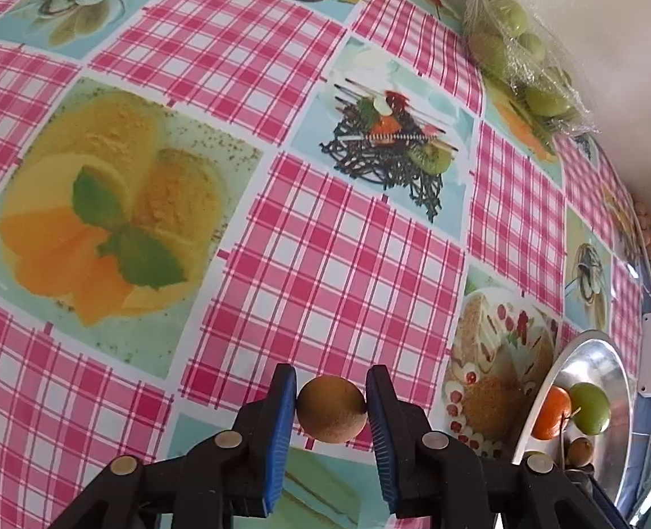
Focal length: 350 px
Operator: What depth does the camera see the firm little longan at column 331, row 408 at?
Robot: Around 113 mm
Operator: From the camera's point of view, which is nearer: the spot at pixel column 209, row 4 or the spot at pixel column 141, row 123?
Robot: The spot at pixel column 141, row 123
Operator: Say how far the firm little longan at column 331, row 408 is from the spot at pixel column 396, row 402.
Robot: Around 27 mm
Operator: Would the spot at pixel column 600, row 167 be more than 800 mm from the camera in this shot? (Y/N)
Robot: N
